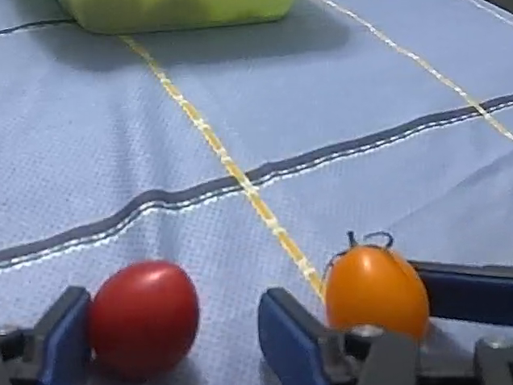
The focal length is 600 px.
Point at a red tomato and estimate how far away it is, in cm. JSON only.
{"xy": [144, 316], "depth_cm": 13.7}
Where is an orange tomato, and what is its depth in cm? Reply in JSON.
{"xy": [373, 287], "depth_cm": 15.6}
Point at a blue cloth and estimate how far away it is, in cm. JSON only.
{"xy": [10, 156], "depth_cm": 21.6}
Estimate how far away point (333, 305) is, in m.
0.163
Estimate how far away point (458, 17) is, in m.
0.412
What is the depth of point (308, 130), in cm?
25.7
